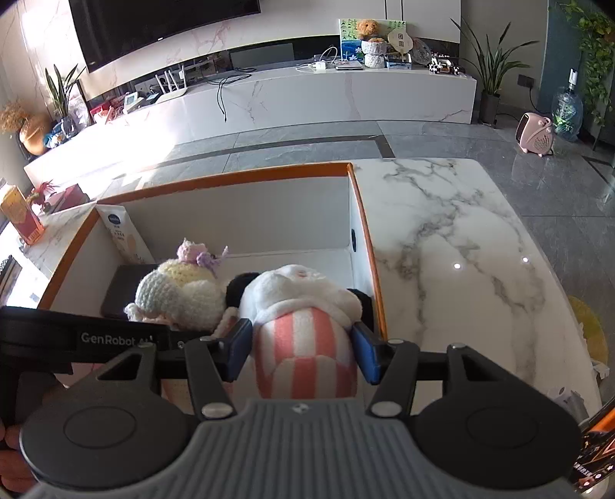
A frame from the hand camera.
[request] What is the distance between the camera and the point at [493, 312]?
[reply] 0.255 m
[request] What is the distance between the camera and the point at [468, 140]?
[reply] 1.276 m
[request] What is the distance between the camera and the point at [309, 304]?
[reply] 0.123 m
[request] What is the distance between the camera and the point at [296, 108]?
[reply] 1.420 m
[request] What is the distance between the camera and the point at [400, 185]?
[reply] 0.404 m
